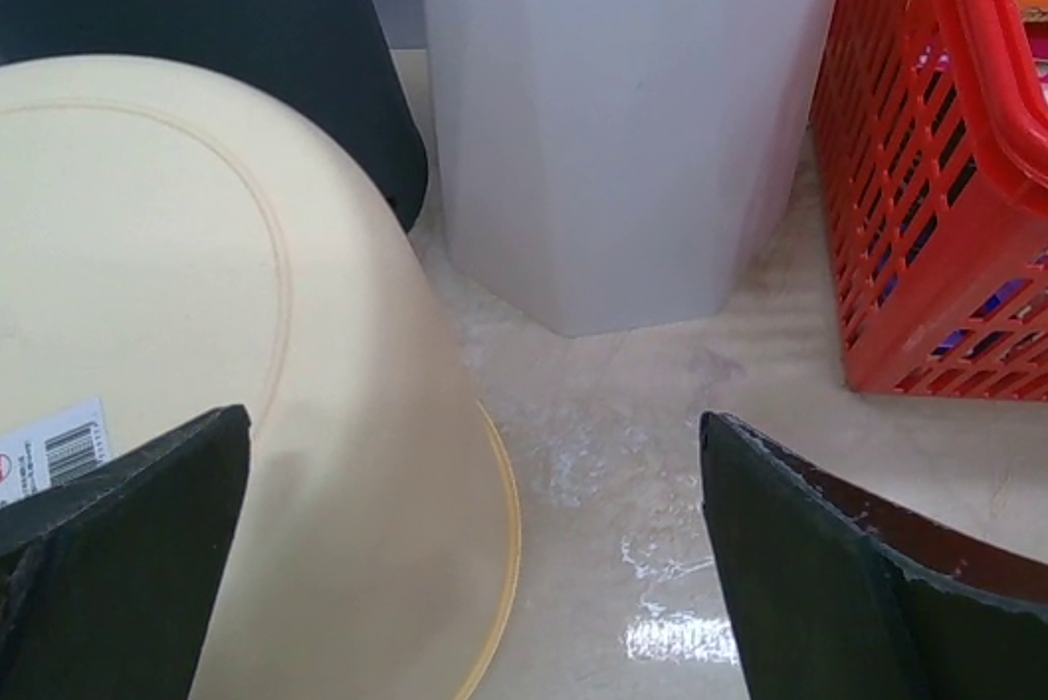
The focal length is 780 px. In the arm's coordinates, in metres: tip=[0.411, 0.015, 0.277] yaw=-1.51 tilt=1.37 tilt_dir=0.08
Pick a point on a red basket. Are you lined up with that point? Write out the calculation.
Red basket: pixel (983, 217)
Where the gripper would land, going straight down: (532, 621)
Error right in the picture ≈ 0.156 m
Error up in the picture ≈ 0.093 m
Picture right, in the arm's axes = (cos(yaw), sin(yaw)) = (cos(-1.51), sin(-1.51)) = (0.061, -0.998)
Picture up, in the arm's axes = (-sin(yaw), cos(yaw)) = (0.998, 0.061)
Move = error right × picture right + error up × picture up = 0.156 × (0.061, -0.998) + 0.093 × (0.998, 0.061) = (0.102, -0.150) m
Target = tip + move = (0.411, 0.015) + (0.102, -0.150) = (0.513, -0.135) m
Distance to move = √(0.102² + (-0.150)²) = 0.181 m
Lined up (within 0.02 m)? 0.181 ≥ 0.02, so no
